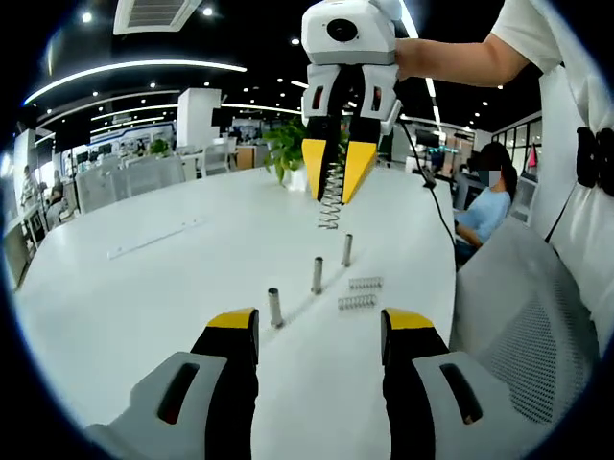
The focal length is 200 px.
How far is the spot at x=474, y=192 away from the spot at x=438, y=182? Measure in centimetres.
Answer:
Estimated: 136.3 cm.
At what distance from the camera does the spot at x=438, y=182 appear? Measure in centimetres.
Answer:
Its depth is about 135.1 cm.
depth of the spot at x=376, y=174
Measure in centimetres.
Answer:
About 132.6 cm from the camera.
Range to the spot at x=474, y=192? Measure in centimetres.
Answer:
It's 206.4 cm away.
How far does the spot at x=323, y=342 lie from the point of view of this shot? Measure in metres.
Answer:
Roughly 0.208 m from the viewpoint.
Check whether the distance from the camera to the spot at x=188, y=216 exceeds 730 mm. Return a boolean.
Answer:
False
